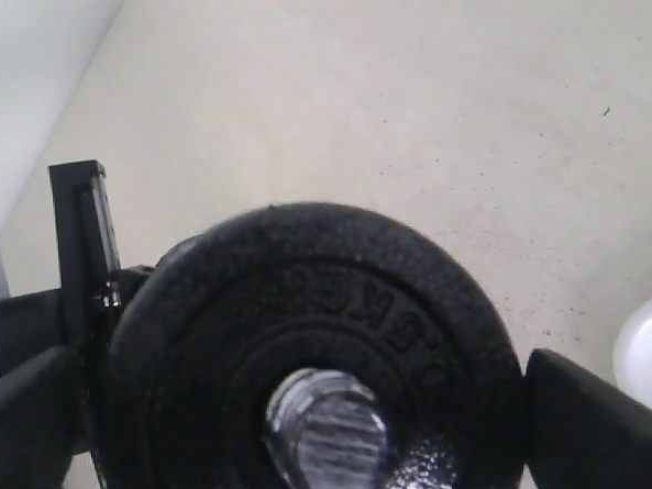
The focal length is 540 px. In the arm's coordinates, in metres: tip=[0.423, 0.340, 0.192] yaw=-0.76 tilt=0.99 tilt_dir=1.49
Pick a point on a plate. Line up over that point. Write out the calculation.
Plate: pixel (312, 296)
Spot straight below the gripper: (296, 384)
Gap right in the picture ~ 0.017 m
Gap up in the picture ~ 0.014 m
Picture right, in the arm's axes = (cos(yaw), sin(yaw)) = (cos(-0.76), sin(-0.76)) = (0.725, -0.689)
Picture up, in the arm's axes = (-sin(yaw), cos(yaw)) = (0.689, 0.725)
Move = gap right * picture right + gap up * picture up = 0.017 * (0.725, -0.689) + 0.014 * (0.689, 0.725) = (0.022, -0.002) m
New position = tip + move = (0.423, 0.340) + (0.022, -0.002) = (0.445, 0.338) m
Distance to move = sqrt(0.022**2 + (-0.002)**2) = 0.022 m
Lined up to begin with (within 0.02 m)? 0.022 >= 0.02, so no
